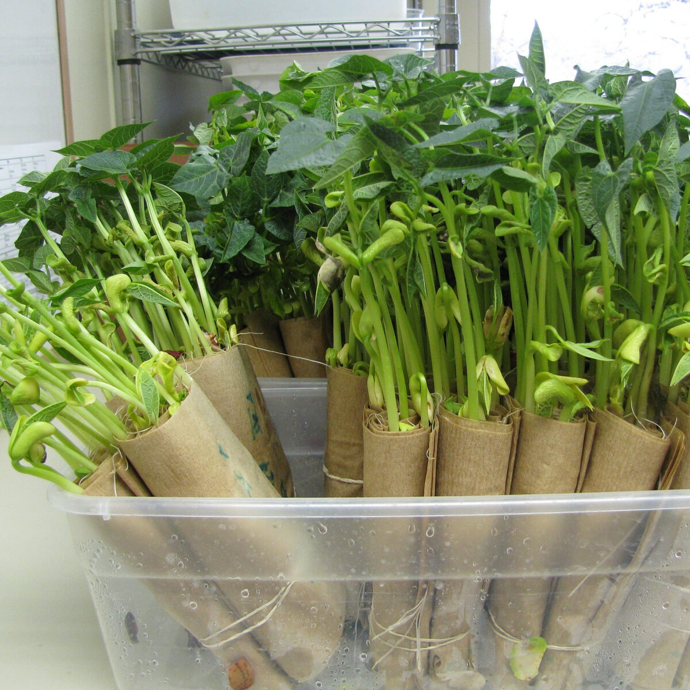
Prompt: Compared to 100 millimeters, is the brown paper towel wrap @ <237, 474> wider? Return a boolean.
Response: False

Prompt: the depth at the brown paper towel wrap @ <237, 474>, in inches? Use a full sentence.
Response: The range from the camera to the brown paper towel wrap @ <237, 474> is 18.8 inches.

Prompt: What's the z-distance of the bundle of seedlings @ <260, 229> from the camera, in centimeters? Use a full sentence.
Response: In this image, the depth of the bundle of seedlings @ <260, 229> is roughly 58.3 centimeters.

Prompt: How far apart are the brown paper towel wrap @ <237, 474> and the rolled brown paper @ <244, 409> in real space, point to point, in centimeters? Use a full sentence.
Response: Measured point to point, the brown paper towel wrap @ <237, 474> and the rolled brown paper @ <244, 409> are 7.6 centimeters apart.

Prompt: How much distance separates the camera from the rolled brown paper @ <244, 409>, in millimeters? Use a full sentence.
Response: The camera sees the rolled brown paper @ <244, 409> at a depth of 547 millimeters.

